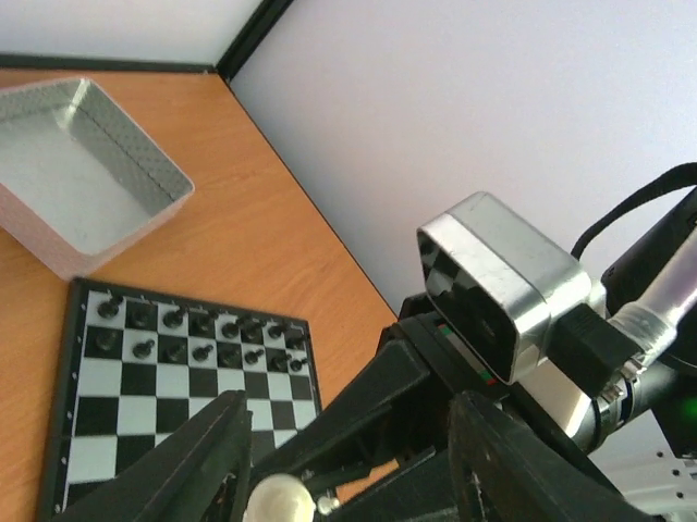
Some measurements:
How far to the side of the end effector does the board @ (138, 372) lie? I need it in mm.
left: 192 mm
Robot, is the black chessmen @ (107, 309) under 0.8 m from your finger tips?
yes
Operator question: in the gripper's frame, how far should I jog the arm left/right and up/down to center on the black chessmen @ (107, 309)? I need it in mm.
left: 223 mm, then down: 130 mm
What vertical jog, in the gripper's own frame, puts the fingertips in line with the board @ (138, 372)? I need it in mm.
down: 181 mm
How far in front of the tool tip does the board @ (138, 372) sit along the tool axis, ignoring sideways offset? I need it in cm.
23.4 cm
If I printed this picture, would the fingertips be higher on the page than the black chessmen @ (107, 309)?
no
